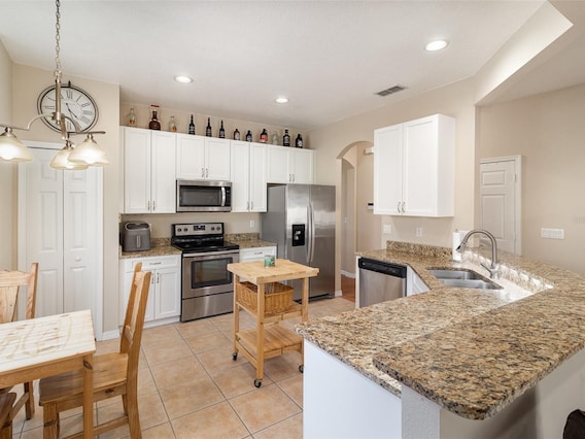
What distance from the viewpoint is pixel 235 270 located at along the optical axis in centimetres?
269

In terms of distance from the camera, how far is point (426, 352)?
0.78 meters

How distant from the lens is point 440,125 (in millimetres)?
3041

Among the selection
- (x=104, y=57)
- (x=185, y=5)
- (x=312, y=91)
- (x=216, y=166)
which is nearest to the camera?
(x=185, y=5)

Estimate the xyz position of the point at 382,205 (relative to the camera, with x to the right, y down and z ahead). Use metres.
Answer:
(1.02, -0.16, 3.58)

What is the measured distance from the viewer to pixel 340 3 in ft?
6.36

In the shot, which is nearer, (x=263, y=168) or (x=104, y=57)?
(x=104, y=57)

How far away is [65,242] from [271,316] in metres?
2.23

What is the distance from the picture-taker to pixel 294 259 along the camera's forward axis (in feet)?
14.4

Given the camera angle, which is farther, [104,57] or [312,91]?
[312,91]

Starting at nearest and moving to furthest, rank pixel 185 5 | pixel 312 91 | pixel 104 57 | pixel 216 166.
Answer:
pixel 185 5, pixel 104 57, pixel 312 91, pixel 216 166

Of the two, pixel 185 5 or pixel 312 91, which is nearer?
pixel 185 5

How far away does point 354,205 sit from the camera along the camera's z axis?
6320 millimetres

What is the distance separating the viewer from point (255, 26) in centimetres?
216

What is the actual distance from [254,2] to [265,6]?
0.07 meters

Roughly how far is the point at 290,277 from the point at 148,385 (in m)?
1.43

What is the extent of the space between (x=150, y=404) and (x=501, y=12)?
11.8ft

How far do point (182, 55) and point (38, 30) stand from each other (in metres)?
1.02

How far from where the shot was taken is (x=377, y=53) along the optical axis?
256cm

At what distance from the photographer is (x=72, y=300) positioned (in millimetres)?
3066

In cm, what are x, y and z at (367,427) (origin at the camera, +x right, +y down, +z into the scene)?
(22, 62, 93)

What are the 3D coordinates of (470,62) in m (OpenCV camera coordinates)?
(1.54, -1.36, 2.75)

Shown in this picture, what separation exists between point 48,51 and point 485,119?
195 inches
